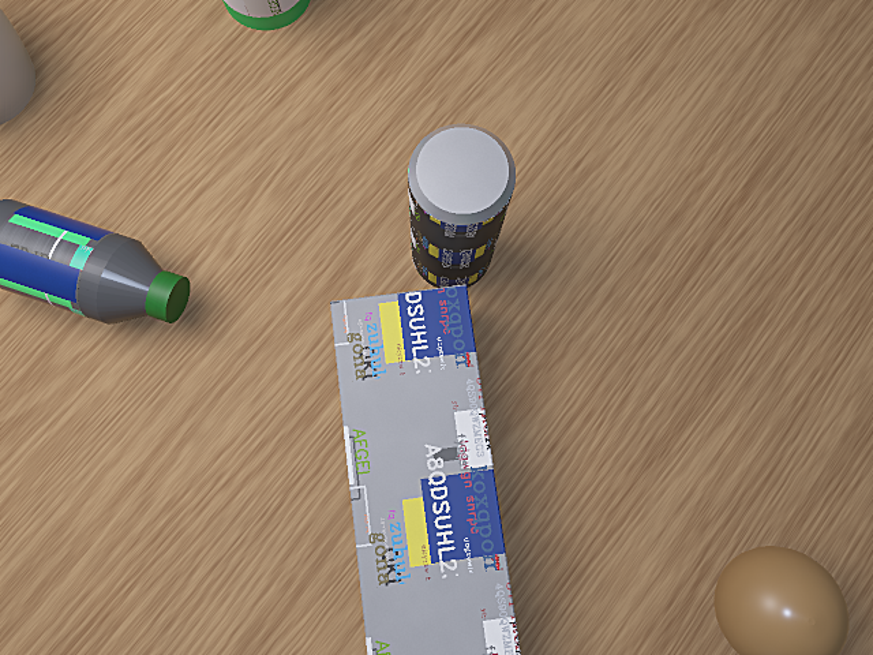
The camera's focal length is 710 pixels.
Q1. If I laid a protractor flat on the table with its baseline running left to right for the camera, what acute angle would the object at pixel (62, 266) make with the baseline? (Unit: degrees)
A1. 18 degrees

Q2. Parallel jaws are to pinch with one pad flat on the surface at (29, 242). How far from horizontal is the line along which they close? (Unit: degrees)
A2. 86 degrees

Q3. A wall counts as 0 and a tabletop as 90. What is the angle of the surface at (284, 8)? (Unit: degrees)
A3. 1 degree

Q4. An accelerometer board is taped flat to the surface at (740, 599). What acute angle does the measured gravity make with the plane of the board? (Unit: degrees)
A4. 28 degrees

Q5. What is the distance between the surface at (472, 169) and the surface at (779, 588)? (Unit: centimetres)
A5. 27 centimetres

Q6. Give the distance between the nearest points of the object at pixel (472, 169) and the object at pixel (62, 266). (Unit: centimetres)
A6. 14 centimetres

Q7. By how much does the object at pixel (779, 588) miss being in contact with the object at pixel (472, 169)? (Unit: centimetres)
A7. 22 centimetres

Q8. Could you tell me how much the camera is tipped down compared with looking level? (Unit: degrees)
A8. 78 degrees

